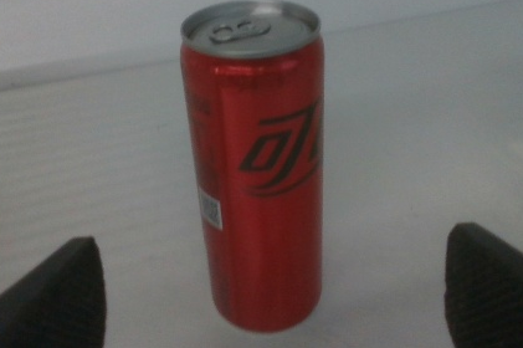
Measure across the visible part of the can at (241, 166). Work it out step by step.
Real span: about 5.1 cm
Endpoints: (195, 166), (321, 166)
Span in pixels = 321 - 195 = 126 px
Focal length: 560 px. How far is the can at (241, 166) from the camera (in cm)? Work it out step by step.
Distance = focal length * real span / span in pixels = 560 * 5.1 / 126 = 22.7 cm
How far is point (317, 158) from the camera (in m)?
0.228
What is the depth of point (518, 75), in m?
0.499
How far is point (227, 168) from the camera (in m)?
0.211
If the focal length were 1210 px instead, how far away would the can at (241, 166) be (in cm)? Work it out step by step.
Distance = focal length * real span / span in pixels = 1210 * 5.1 / 126 = 49.0 cm
